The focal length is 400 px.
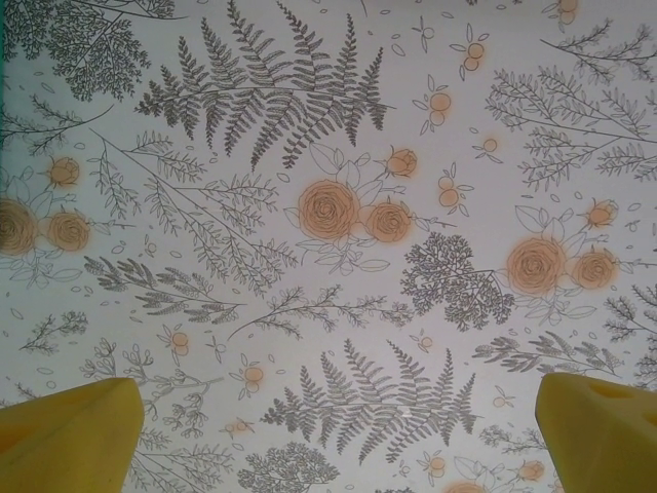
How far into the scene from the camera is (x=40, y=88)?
0.25 metres

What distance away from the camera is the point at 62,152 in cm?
25.8

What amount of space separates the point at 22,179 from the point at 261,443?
0.25 metres

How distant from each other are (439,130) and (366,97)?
5.1 centimetres

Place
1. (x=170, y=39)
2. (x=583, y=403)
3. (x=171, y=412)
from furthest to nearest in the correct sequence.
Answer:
1. (x=171, y=412)
2. (x=170, y=39)
3. (x=583, y=403)

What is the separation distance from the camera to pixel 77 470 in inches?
2.84

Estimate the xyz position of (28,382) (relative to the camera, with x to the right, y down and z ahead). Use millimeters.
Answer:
(-222, 99, 289)

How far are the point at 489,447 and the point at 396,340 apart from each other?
0.11 meters

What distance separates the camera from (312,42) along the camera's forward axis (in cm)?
24.6

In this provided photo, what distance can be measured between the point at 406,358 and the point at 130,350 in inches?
7.75

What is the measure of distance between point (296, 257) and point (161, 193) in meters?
0.10

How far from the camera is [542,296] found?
10.89 inches

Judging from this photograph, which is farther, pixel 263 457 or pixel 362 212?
pixel 263 457

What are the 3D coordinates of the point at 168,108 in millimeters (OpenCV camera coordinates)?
(-104, -88, 253)

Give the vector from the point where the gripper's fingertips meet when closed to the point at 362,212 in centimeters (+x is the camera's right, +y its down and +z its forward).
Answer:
(1.9, -5.8, 17.2)

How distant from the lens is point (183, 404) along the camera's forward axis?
291 mm

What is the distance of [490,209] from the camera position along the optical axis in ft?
0.87

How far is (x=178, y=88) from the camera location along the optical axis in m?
0.25

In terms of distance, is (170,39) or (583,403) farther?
(170,39)

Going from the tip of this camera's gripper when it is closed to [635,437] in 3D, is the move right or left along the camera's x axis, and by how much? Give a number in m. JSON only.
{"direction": "right", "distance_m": 0.048}

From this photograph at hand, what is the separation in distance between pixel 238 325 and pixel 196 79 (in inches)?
6.45

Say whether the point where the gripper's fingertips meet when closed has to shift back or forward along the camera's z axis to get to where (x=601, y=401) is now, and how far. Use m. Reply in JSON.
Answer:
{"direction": "back", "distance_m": 0.020}

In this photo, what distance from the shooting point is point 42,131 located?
10.04 inches

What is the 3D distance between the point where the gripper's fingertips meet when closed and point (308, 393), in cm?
21.0

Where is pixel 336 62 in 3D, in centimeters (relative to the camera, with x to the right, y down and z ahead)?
(0.3, -11.5, 24.8)

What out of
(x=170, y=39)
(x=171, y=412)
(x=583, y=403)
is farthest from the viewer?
(x=171, y=412)
